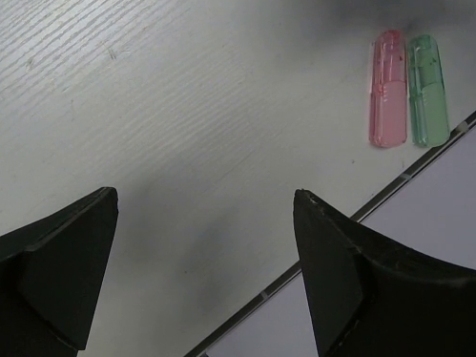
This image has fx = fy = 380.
<question>How far off is the pink eraser from whoever took this picture? Roughly is fine. Answer in a sentence.</question>
<answer>From where the picture was taken, the pink eraser is about 27 cm away.</answer>
<question>Does the pink eraser surpass 1 cm in width?</question>
<answer>yes</answer>
